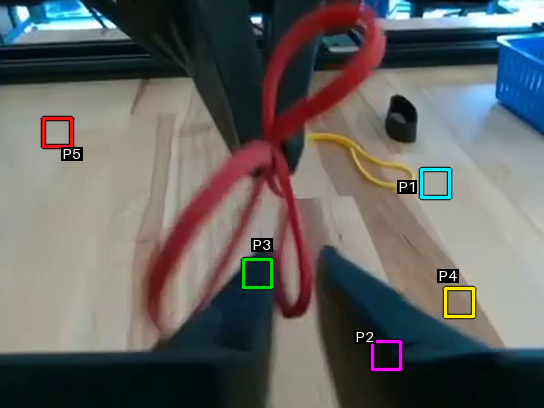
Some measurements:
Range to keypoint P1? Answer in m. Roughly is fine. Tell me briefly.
The z-distance from the camera to keypoint P1 is 0.31 metres.
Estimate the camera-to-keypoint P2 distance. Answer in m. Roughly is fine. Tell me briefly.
In camera coordinates, keypoint P2 has a depth of 0.06 metres.
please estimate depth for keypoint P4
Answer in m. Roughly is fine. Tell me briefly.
Looking through the camera, keypoint P4 is about 0.23 metres away.
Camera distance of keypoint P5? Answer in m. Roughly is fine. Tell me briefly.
The depth of keypoint P5 is 0.36 metres.
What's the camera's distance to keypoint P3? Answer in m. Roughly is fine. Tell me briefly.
The estimated depth of keypoint P3 from the camera is 0.08 metres.
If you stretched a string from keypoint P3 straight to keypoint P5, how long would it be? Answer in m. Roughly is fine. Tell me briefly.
The actual distance between keypoint P3 and keypoint P5 is close to 0.34 metres.
